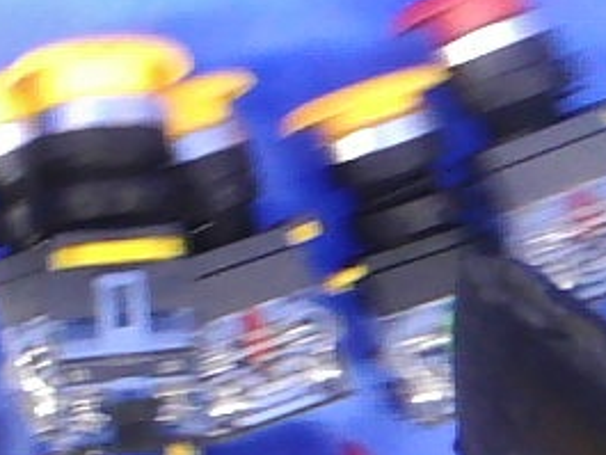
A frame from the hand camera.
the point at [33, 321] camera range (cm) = 24.0
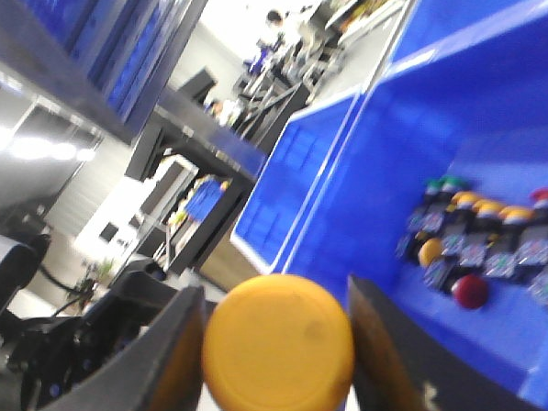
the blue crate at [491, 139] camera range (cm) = 61.0
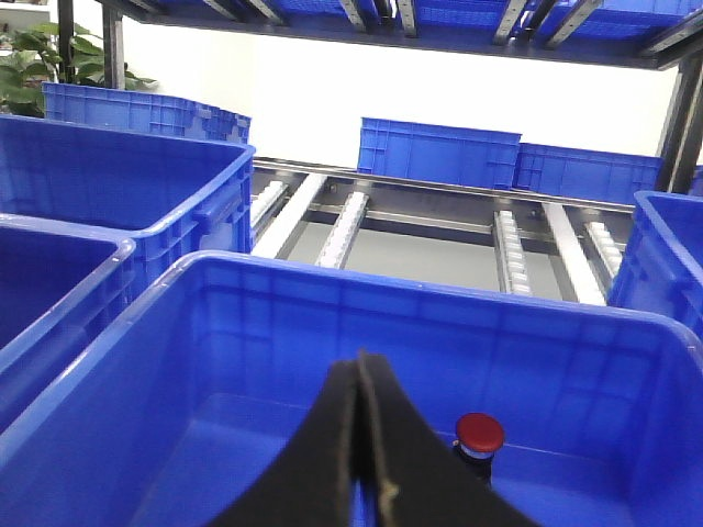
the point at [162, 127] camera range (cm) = 158.8
